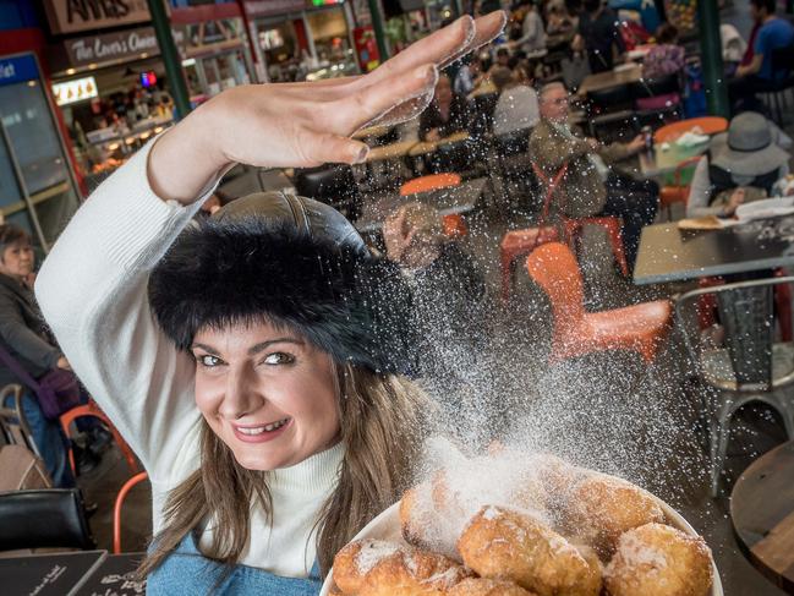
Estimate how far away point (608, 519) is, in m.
0.989
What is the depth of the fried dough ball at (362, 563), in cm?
96.2
